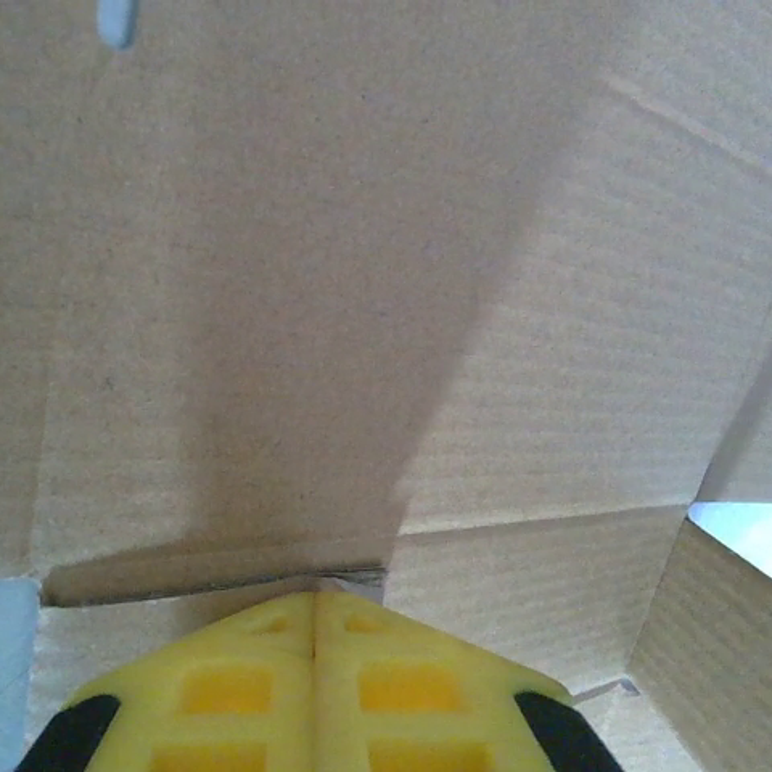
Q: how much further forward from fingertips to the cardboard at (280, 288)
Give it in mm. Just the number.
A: 7
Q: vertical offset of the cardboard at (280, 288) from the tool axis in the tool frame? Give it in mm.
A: up by 49
